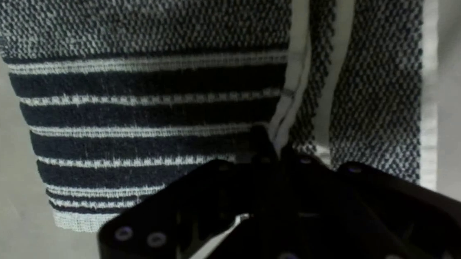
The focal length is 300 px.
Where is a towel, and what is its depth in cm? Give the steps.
Pixel: (162, 55)
Endpoints: (19, 98), (434, 98)
Size in pixels = 434 − 19 = 415 px
Actual size ≈ 21.8 cm
Distance = focal length × actual size ÷ size in pixels = 300 × 21.8 ÷ 415 = 15.8 cm
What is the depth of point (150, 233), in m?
0.085
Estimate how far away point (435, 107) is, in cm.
14.3
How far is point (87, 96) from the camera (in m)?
0.163
